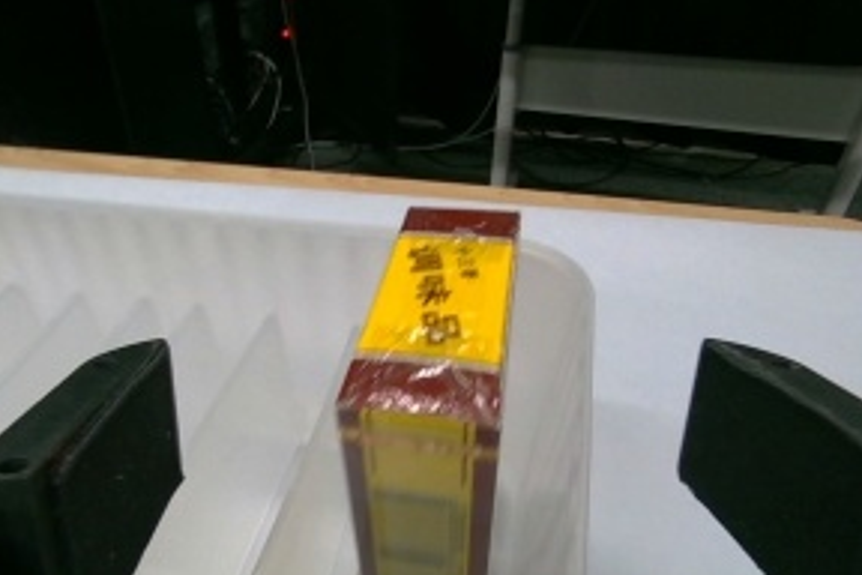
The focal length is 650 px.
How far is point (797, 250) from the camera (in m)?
0.336
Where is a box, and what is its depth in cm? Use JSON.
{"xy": [420, 393], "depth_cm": 9.1}
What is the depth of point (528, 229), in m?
0.362
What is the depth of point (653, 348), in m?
0.283
